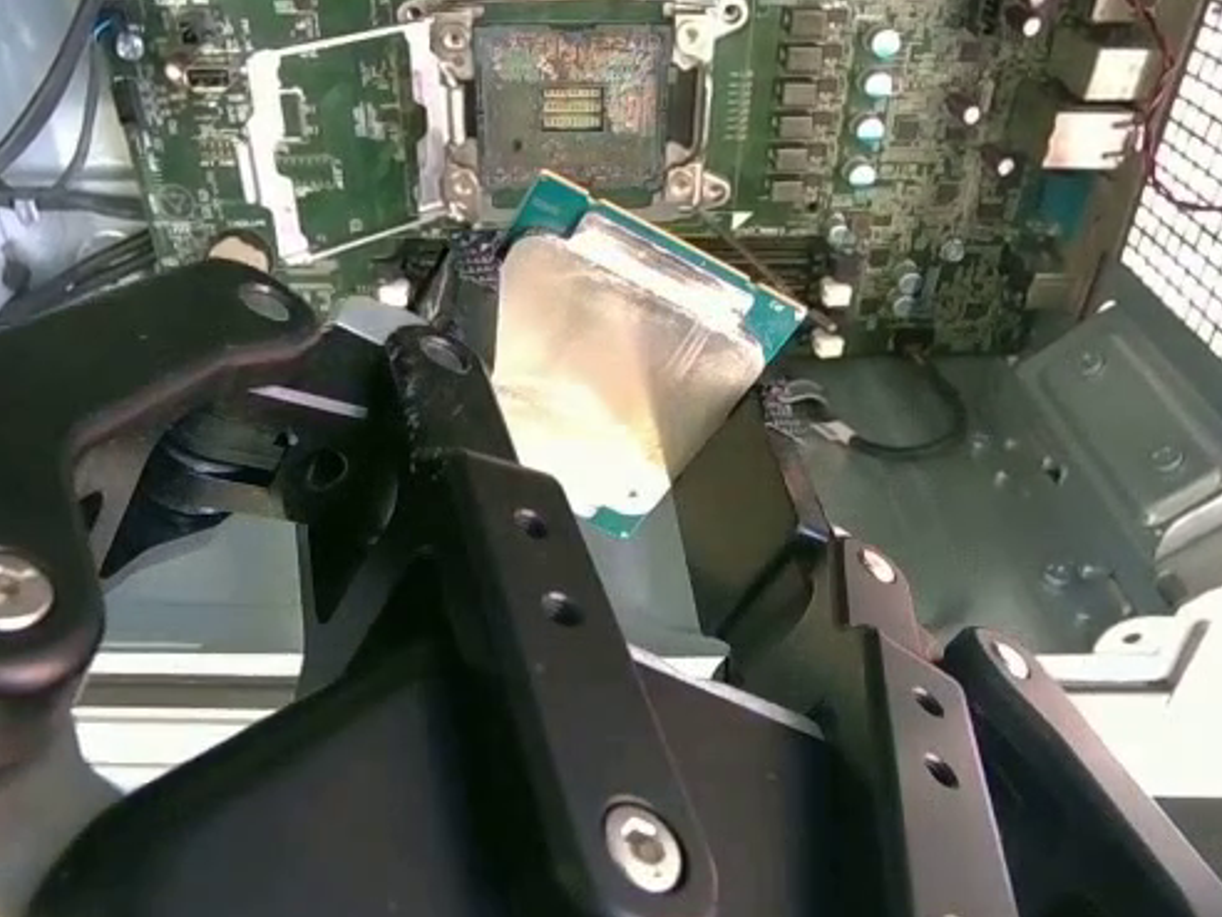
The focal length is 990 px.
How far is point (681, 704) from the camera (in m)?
0.085
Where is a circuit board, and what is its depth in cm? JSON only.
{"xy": [763, 38], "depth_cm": 29.2}
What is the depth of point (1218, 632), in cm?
22.6
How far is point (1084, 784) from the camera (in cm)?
9.5
